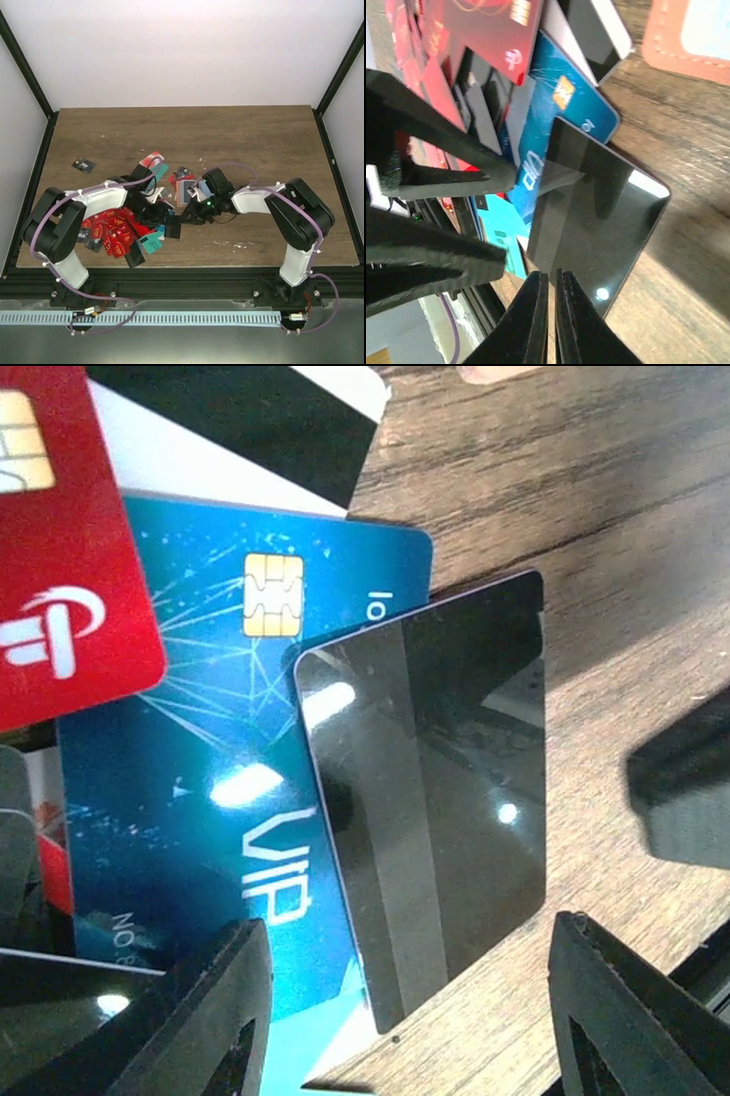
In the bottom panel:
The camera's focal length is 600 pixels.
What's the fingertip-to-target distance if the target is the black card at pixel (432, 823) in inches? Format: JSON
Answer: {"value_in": 1.0}
